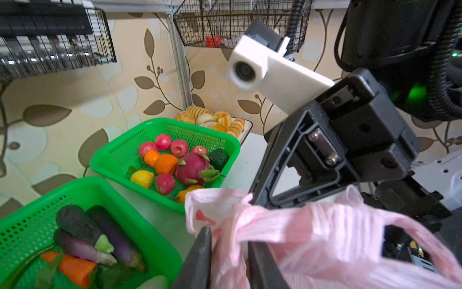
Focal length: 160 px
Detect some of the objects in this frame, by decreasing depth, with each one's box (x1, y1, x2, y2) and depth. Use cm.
- bread: [186, 106, 213, 119]; 74.8 cm
- bread: [173, 111, 196, 125]; 69.8 cm
- bread: [213, 111, 232, 129]; 68.9 cm
- bread: [226, 118, 245, 138]; 66.3 cm
- red apple: [191, 145, 208, 155]; 52.4 cm
- orange fruit: [144, 150, 162, 168]; 49.3 cm
- green plastic basket: [90, 118, 240, 214]; 48.1 cm
- green avocado: [208, 149, 230, 171]; 47.5 cm
- orange fruit: [155, 154, 179, 175]; 46.4 cm
- yellow lemon: [130, 170, 154, 189]; 44.1 cm
- dragon fruit: [175, 153, 221, 186]; 40.7 cm
- purple eggplant: [86, 205, 146, 271]; 31.9 cm
- purple eggplant: [53, 228, 117, 266]; 31.6 cm
- orange carrot: [40, 251, 97, 288]; 29.0 cm

